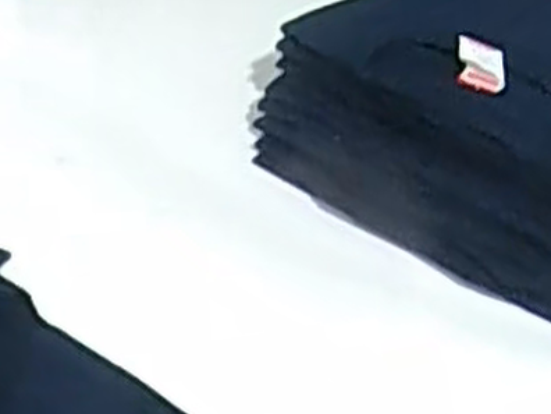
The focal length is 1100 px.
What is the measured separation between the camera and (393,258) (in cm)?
73.5

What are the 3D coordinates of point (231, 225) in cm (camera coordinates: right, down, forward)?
(-3.1, 1.3, 79.6)

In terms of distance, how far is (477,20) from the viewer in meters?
0.72

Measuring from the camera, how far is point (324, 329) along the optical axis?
0.76m

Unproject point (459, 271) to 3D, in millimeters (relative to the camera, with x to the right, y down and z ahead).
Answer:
(121, 42, 714)

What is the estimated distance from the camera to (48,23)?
921 millimetres

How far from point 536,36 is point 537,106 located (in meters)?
0.06

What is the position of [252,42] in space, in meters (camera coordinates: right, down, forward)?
(-0.017, -0.126, 0.844)

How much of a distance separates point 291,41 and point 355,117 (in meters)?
0.07

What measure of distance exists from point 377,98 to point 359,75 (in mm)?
20

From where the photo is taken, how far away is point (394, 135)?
0.72 metres

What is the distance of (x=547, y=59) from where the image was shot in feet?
2.32

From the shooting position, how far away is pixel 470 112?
0.69 metres

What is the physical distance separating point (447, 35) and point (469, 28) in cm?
2.2

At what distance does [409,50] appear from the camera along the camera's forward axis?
71.8 cm

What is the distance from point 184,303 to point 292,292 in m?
0.09

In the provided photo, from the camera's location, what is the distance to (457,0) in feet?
2.41

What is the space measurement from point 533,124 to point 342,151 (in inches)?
5.23
